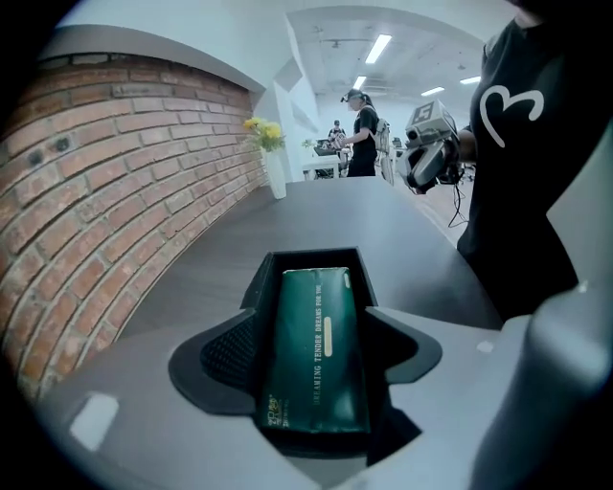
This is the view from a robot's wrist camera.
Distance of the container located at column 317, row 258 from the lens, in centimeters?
20.1

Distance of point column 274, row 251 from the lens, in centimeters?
35.2

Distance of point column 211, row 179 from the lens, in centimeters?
52.1

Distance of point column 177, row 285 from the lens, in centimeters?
28.3

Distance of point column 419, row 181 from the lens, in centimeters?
18.5

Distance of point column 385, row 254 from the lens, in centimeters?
29.6

